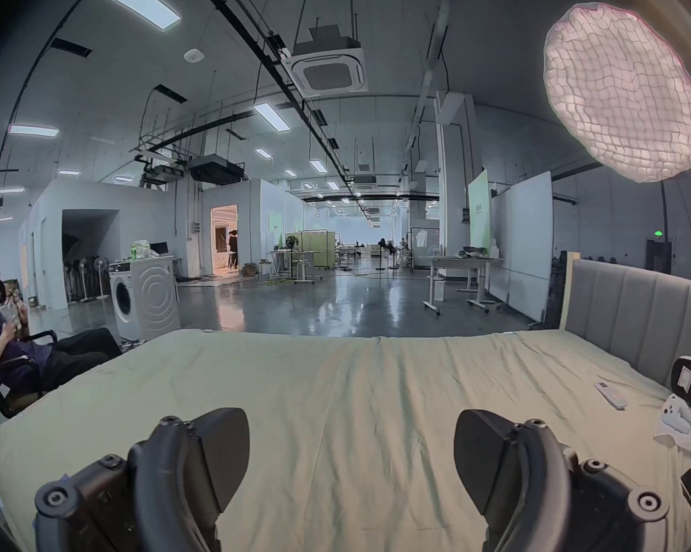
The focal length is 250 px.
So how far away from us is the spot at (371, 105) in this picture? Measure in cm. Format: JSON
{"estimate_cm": 571.9}
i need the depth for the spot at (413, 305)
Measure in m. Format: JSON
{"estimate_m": 3.555}
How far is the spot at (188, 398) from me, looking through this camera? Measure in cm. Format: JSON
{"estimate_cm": 50.7}
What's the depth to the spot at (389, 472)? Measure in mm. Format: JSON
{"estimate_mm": 317}
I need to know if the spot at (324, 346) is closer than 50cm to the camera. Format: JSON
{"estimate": false}
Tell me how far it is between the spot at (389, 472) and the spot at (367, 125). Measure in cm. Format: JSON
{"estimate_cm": 774.5}
